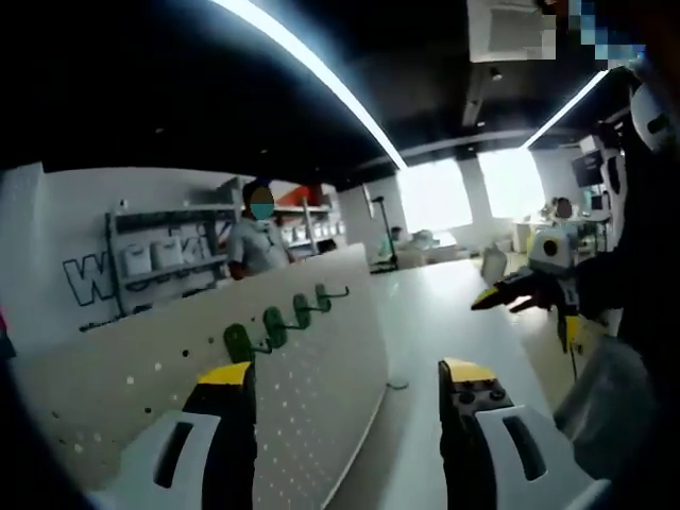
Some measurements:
* **farther item, the point at (305, 214) vs the person seen at (255, 242):** The point at (305, 214).
* **distance from camera to the wall shelf seen at (159, 261):** 1.5 meters.
* **the point at (442, 255) vs the white table seen at (435, 308) nearer:** The white table seen at (435, 308).
* **distance the person seen at (255, 242) to the point at (442, 255):** 2.7 meters.
* **the point at (356, 204) or the point at (281, 252) farther away:** The point at (356, 204).
* **estimated depth of the point at (287, 430):** 0.2 meters.
